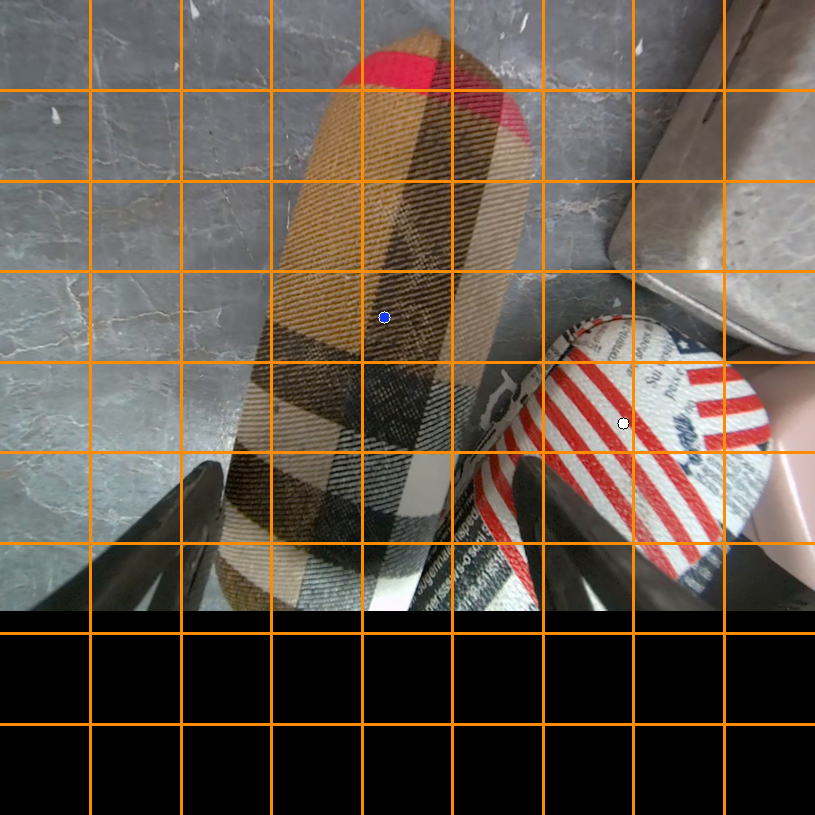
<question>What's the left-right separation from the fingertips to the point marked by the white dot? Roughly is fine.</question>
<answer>right by 7 centimetres</answer>
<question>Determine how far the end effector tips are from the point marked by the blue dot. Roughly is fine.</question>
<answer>5 centimetres</answer>
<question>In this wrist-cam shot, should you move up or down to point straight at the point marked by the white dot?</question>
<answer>up</answer>
